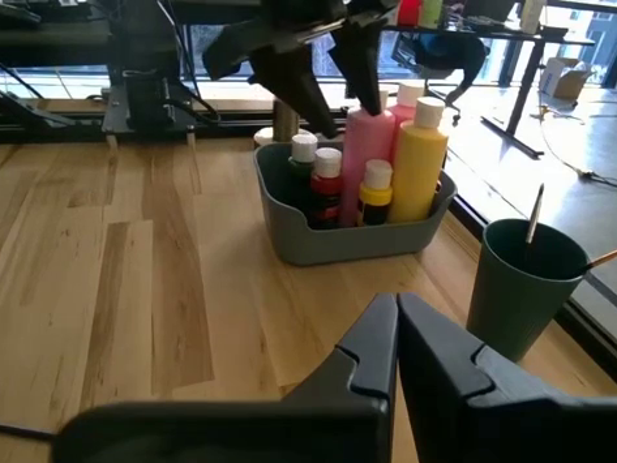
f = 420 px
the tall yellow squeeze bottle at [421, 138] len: 13cm
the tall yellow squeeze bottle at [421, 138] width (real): 5cm
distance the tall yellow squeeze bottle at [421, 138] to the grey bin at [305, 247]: 15cm
